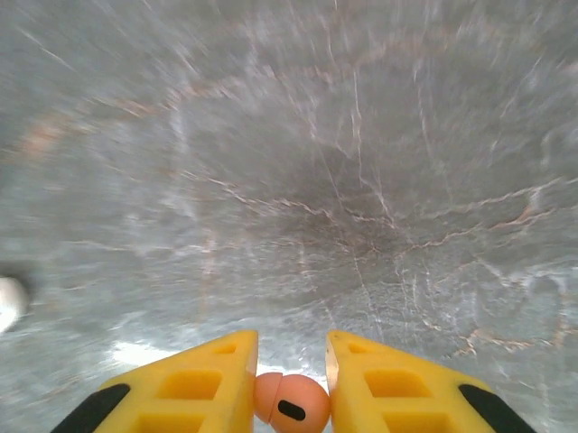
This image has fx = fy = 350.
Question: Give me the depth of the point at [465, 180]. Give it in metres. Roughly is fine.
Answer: Approx. 0.13m

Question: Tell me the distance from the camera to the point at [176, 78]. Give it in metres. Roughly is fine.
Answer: Approx. 0.14m

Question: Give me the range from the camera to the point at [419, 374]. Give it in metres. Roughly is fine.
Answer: Approx. 0.07m

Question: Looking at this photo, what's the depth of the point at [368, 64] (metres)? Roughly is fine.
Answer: Approx. 0.13m

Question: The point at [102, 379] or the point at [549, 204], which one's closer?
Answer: The point at [549, 204]

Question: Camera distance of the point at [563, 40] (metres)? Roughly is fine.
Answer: Approx. 0.12m

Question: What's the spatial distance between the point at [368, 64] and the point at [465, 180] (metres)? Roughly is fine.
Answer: Approx. 0.06m

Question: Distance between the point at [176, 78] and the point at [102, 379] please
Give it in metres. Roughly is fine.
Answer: Approx. 0.13m

